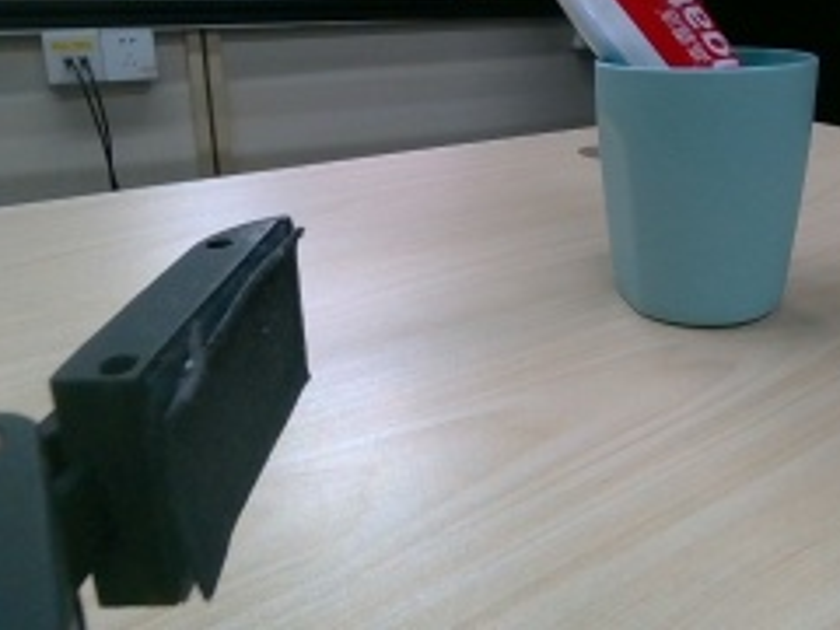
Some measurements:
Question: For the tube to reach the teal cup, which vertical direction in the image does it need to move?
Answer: down

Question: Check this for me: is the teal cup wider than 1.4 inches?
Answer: Yes

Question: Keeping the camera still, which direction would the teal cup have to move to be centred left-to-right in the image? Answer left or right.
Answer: left

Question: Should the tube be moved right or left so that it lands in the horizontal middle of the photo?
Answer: left

